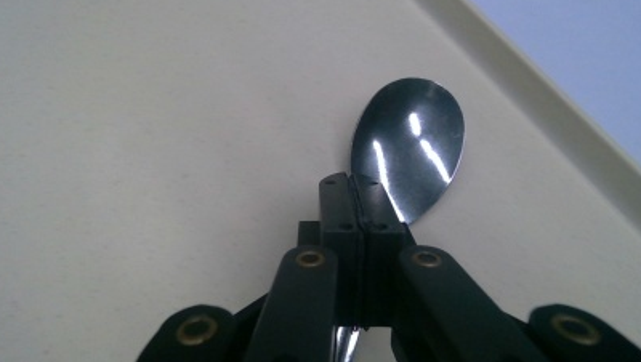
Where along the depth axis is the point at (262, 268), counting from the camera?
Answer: I'd say 10.5 cm.
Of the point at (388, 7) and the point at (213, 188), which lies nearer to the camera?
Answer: The point at (213, 188) is the nearer one.
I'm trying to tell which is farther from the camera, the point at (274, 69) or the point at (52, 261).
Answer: The point at (274, 69) lies farther out.
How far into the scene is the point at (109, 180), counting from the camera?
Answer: Depth: 11.0 cm.
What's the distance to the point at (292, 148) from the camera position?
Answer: Its depth is about 12.0 cm.
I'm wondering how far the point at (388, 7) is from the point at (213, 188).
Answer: It comes to 10.7 cm.
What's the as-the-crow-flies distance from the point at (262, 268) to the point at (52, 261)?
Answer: It's about 6.0 cm.
